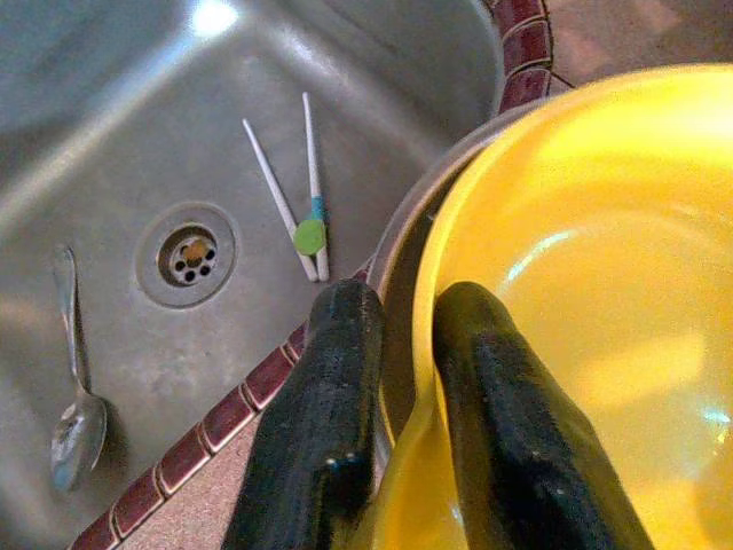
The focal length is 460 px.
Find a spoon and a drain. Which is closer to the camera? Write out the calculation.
Spoon: pixel (77, 441), depth ~ 31.8 cm
Drain: pixel (187, 251), depth ~ 36.6 cm
Depths: 31.8 < 36.6
Closer to the camera: spoon
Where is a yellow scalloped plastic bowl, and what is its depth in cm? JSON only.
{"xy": [591, 217], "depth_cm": 12.9}
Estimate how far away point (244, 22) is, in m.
0.380
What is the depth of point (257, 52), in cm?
38.5
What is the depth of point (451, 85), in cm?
25.8
